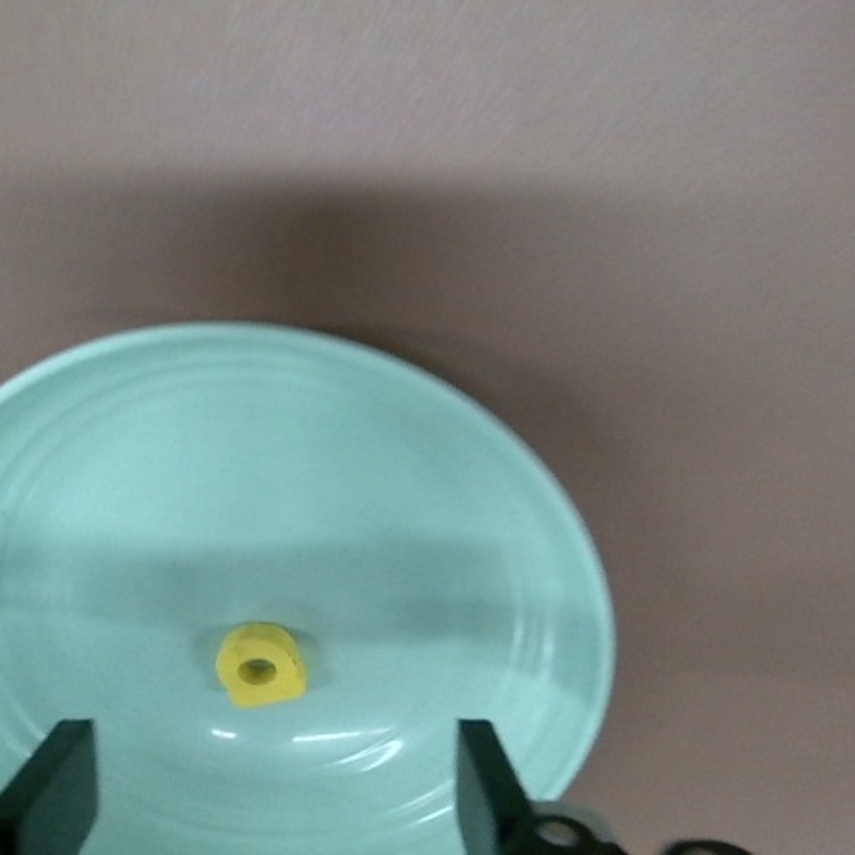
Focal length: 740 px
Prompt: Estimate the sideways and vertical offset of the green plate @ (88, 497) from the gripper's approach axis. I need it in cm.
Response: In the tool frame, pointing the fingers straight at the green plate @ (88, 497) calls for a shift of 5.5 centimetres to the left and 5.0 centimetres up.

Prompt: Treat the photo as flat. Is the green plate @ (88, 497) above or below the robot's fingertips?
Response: In the photo, the green plate @ (88, 497) is above the robot's fingertips.

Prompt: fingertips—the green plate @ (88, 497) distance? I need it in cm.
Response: Straight-line range from the fingertips to the green plate: 8.8 centimetres.

